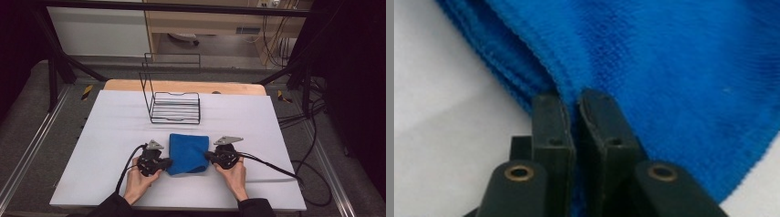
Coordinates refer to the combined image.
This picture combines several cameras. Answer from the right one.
[INFO] the blue cloth @ (x=643, y=27) or pixel (x=410, y=179) in front: Pixel (x=410, y=179).
[INFO] pixel (x=410, y=179) to the blue cloth @ (x=643, y=27) dist: 3.6 inches.
[INFO] pixel (x=736, y=180) observed depth: 4.3 inches.
[INFO] pixel (x=500, y=115) depth value: 4.4 inches.
[INFO] distance from camera to pixel (x=533, y=69): 3.9 inches.
[INFO] spatial distance pixel (x=533, y=69) to pixel (x=736, y=180): 2.6 inches.
[INFO] pixel (x=396, y=119) / pixel (x=415, y=48) distance: 1.0 inches.
[INFO] distance from camera to pixel (x=430, y=104): 4.2 inches.
